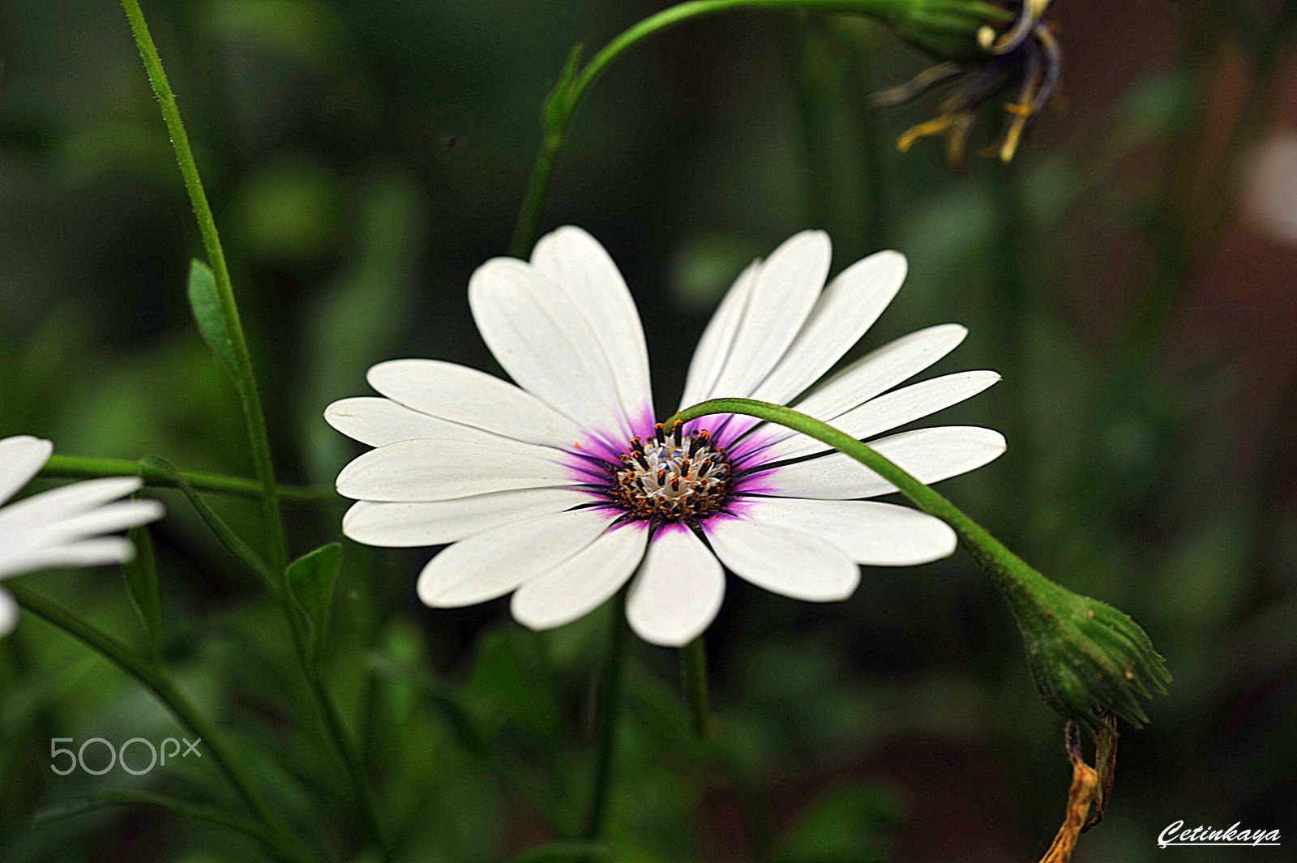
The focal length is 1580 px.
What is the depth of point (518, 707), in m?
0.191
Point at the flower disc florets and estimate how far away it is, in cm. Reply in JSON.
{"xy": [672, 476], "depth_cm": 16.1}
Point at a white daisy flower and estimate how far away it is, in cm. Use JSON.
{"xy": [635, 476], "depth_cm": 16.2}
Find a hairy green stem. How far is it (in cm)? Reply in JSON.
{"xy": [903, 481], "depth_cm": 13.3}
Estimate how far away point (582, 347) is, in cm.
16.7
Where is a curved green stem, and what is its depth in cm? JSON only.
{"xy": [246, 389], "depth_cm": 14.9}
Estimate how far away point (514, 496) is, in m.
0.148
